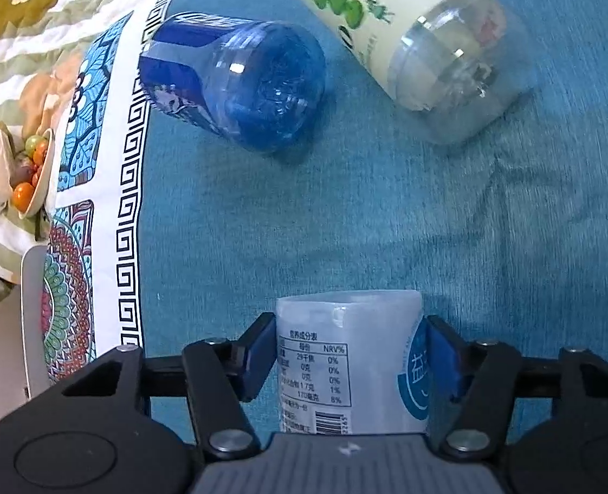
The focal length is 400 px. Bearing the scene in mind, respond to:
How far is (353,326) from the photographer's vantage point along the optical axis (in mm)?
114

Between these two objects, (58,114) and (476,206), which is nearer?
(476,206)

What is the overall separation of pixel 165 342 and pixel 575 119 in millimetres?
265

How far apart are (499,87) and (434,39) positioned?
0.165 feet

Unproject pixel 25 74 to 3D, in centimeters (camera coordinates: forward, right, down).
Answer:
(77.4, -72.1, -41.6)

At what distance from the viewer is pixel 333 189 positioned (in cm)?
20.1

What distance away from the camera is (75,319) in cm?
30.3

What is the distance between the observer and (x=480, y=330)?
0.161 meters

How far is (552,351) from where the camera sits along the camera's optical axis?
145 millimetres

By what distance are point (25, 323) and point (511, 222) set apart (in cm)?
36.8

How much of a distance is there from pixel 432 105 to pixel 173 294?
0.188m

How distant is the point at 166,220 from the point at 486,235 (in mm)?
194

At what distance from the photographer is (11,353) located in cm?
79.8

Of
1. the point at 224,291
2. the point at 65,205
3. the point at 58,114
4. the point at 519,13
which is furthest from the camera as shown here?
the point at 58,114

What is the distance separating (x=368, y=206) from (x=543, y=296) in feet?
0.300

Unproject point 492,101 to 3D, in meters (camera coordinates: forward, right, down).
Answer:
(0.157, 0.083, -0.065)

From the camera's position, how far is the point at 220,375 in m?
0.085

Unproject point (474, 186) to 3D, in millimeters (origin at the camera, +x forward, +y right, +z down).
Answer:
(167, 75, -27)

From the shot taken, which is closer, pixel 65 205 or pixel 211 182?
pixel 211 182

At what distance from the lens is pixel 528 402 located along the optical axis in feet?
0.443

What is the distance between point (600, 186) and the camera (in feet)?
0.457

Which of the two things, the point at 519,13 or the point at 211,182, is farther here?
the point at 211,182

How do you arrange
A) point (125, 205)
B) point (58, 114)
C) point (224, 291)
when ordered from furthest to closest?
point (58, 114)
point (125, 205)
point (224, 291)
